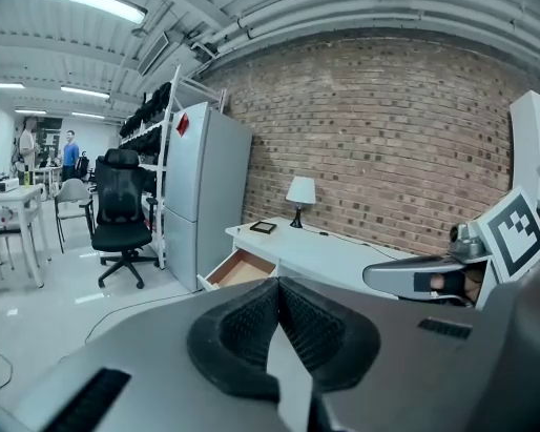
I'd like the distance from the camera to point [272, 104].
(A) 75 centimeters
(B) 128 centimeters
B
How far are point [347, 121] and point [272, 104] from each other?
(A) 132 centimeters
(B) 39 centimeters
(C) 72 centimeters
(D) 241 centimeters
C
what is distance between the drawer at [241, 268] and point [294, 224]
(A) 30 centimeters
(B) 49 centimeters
B
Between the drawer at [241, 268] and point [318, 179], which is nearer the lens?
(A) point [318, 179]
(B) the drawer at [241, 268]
B
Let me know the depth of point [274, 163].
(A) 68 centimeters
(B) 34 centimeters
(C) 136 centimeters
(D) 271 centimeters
C
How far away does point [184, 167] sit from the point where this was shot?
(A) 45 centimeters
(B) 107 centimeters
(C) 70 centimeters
B
